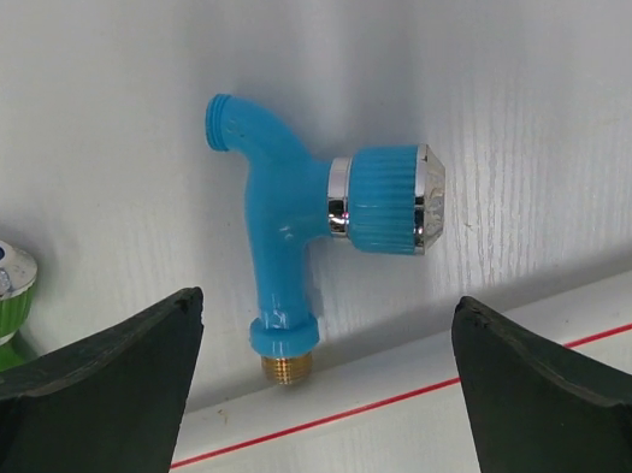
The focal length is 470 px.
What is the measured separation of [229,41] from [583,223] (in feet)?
0.497

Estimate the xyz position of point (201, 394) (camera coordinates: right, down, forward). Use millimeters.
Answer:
(-52, 72, 214)

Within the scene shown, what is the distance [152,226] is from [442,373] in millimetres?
130

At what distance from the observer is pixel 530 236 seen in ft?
0.600

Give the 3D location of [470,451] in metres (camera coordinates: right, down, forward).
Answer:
(0.071, 0.099, 0.209)

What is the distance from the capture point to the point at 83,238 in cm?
20.0

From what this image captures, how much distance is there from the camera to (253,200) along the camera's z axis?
170mm

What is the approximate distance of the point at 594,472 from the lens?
2.56 inches

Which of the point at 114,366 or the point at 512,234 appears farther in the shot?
the point at 512,234

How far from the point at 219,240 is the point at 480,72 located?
11.9 centimetres

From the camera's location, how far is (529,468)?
0.088 meters

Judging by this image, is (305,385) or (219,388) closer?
(305,385)

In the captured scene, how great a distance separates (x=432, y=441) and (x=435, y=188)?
0.124 meters

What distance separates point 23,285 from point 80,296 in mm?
26

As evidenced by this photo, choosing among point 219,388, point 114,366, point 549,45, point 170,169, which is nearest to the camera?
point 114,366

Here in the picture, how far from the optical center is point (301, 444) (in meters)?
0.216

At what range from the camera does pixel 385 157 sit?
0.153 meters

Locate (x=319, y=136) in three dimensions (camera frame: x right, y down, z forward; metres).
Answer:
(0.001, -0.038, 0.181)

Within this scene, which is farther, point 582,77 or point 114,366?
point 582,77

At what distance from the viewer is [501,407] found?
103mm

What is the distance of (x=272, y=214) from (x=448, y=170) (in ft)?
0.228

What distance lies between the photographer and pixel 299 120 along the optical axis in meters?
0.180

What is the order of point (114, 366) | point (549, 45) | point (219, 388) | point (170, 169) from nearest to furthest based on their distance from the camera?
1. point (114, 366)
2. point (549, 45)
3. point (170, 169)
4. point (219, 388)
